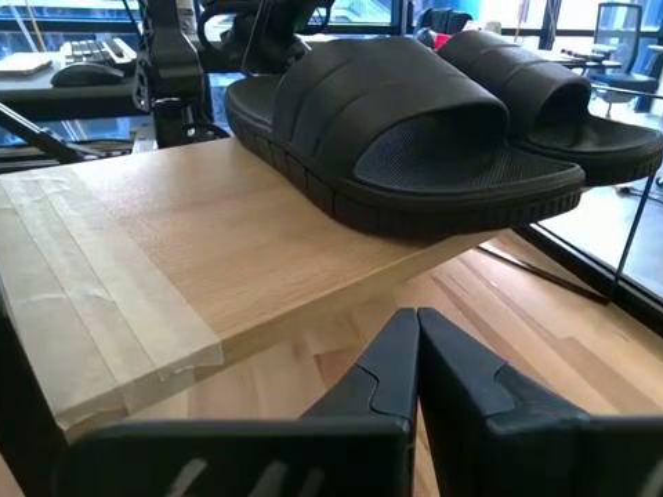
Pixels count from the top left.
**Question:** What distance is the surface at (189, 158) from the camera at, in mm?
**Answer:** 280 millimeters

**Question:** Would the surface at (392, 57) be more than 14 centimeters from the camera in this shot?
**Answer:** Yes

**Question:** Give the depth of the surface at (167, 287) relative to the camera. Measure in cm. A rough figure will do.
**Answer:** 16 centimeters

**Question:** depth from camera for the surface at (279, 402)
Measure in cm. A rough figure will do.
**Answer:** 30 centimeters

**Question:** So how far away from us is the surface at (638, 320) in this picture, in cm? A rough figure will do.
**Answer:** 37 centimeters

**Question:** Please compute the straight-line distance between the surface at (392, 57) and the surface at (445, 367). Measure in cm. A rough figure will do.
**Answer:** 17 centimeters

